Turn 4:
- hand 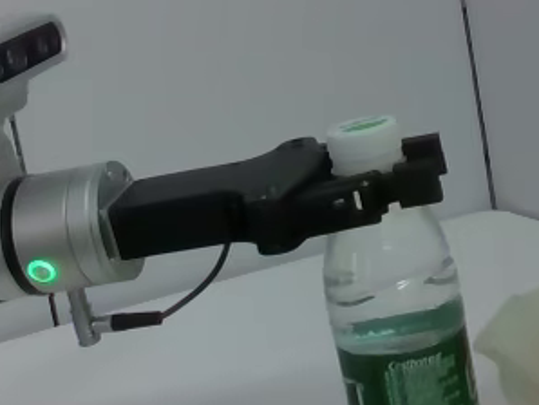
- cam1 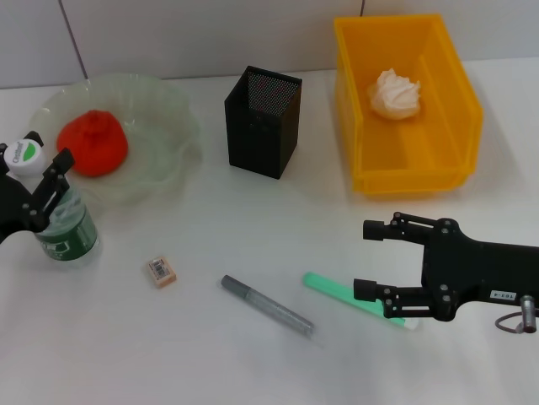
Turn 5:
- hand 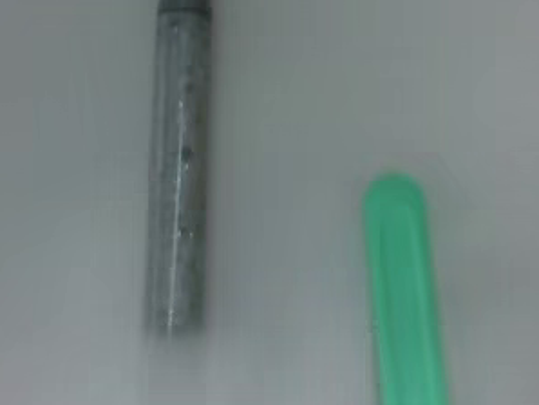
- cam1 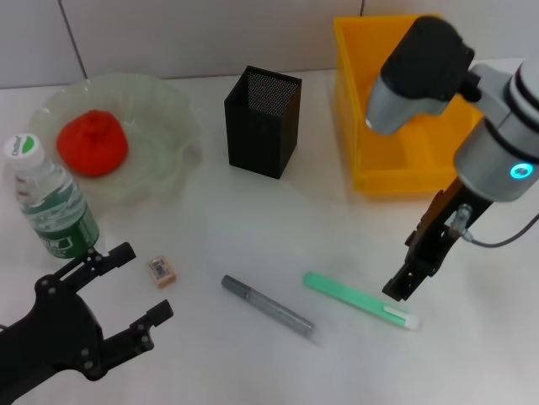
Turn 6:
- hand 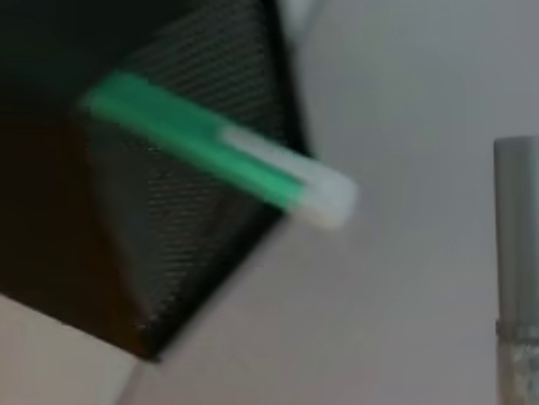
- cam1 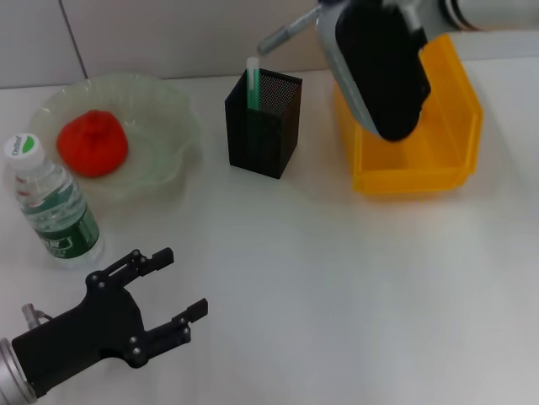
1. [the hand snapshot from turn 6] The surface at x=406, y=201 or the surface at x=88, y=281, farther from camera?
The surface at x=406, y=201.
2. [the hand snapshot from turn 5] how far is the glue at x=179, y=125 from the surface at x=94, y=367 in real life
6.2 cm.
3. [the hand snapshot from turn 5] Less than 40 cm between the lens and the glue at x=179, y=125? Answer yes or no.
Yes.
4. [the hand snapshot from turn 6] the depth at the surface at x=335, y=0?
46.5 cm.
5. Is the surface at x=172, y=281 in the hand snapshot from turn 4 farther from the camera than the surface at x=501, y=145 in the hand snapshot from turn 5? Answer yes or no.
Yes.
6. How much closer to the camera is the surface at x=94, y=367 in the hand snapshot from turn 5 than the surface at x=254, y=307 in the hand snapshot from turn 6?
15.2 cm.
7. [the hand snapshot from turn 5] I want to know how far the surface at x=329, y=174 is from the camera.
27.0 cm.
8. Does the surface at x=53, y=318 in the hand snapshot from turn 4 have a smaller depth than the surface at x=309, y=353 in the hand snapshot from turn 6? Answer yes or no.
No.
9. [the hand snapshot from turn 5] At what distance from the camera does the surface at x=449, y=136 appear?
26.9 cm.
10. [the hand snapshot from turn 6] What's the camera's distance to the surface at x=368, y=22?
45.2 cm.
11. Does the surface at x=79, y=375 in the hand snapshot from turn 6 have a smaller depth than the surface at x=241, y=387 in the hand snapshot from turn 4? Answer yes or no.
Yes.
